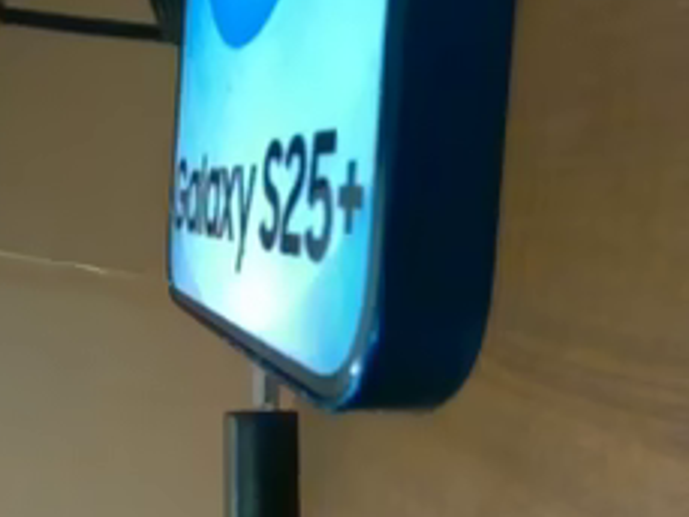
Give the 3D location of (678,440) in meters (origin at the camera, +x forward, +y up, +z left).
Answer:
(0.411, -0.075, -0.136)

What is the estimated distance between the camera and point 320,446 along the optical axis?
0.814 metres

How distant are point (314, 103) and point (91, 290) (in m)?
0.804

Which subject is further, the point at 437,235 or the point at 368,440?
the point at 368,440

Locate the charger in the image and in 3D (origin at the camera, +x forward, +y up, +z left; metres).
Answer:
(266, 479), at (0.090, -0.020, 0.007)

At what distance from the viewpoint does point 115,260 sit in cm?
84.5

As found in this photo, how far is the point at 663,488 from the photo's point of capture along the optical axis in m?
0.414

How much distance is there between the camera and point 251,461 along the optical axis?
90 millimetres

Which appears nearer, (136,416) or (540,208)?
(540,208)

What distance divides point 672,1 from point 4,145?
562mm

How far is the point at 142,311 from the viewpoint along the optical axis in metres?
0.854

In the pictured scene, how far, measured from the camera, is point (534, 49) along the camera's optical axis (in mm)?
584

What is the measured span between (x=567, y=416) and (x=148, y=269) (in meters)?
0.467

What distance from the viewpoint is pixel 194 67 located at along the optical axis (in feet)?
0.368

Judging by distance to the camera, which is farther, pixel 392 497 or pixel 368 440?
pixel 368 440

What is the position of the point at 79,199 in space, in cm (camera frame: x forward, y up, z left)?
(83.3, 5.1, 23.0)

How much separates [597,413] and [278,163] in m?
0.419

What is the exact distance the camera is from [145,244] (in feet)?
2.799
